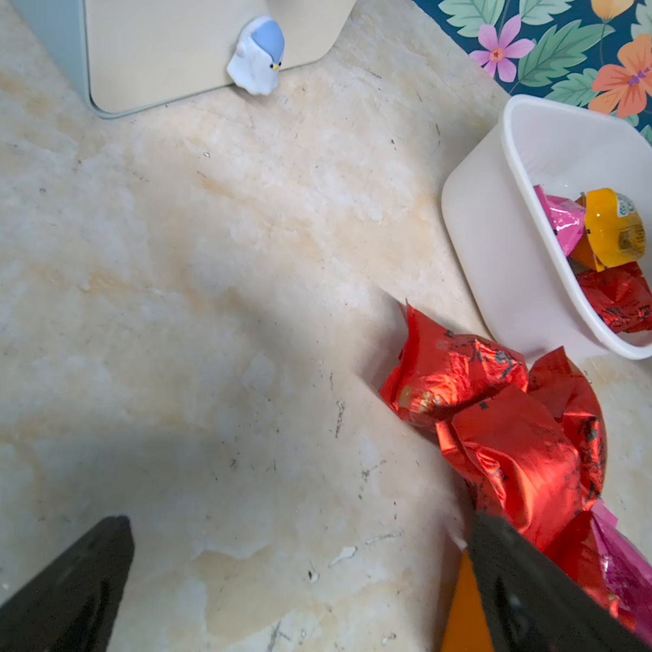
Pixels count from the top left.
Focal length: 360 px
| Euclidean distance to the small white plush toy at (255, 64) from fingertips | 19.9 cm. |
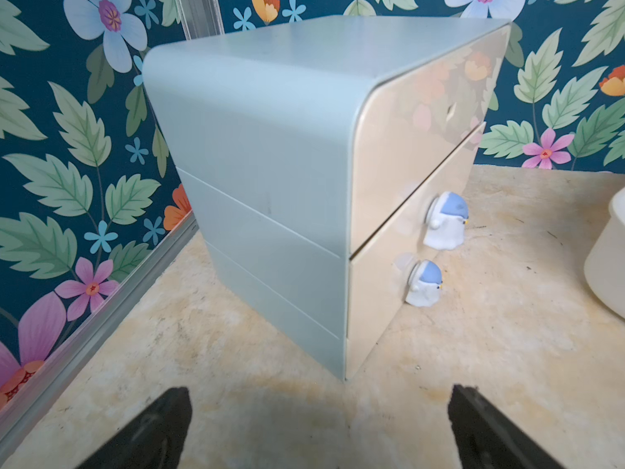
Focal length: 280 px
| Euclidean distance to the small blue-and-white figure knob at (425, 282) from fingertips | 12.3 cm. |
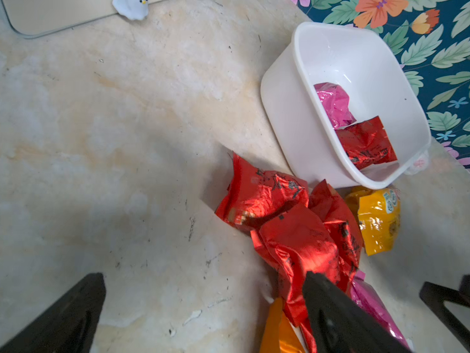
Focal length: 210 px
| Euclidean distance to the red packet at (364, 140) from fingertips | 24.3 cm. |
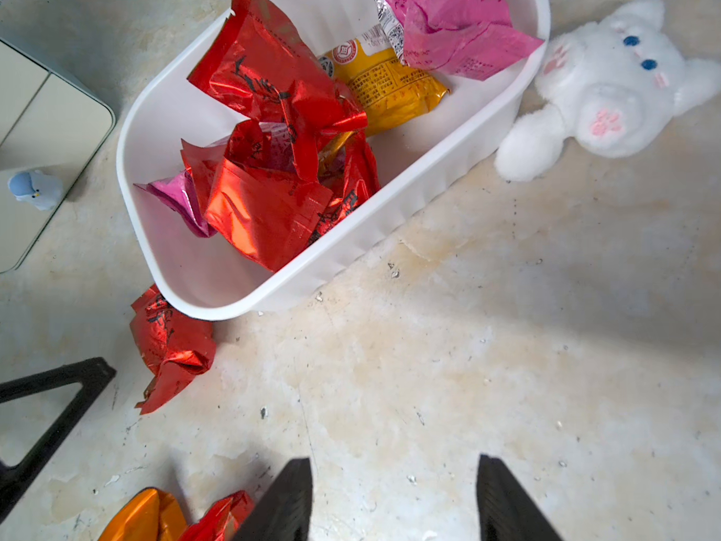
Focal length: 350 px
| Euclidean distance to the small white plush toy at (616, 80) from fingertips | 20.1 cm. |
